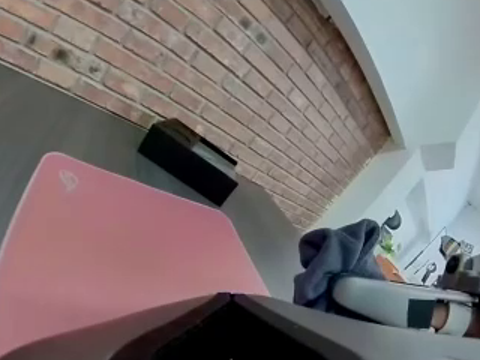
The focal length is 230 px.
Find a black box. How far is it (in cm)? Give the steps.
Location: (171, 144)
Edge pixels: (148, 129), (234, 187)
Span in the image = sqrt((234 - 148)**2 + (187 - 129)**2) = 104 px
Real span ~ 24.9 cm
Distance from the camera = focal length * real span / span in the image = 230 * 24.9 / 104 = 55.1 cm
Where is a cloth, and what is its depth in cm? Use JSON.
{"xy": [332, 254], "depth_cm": 15.6}
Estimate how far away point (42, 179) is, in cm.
26.1
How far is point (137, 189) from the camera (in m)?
0.400
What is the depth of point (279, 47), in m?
0.677
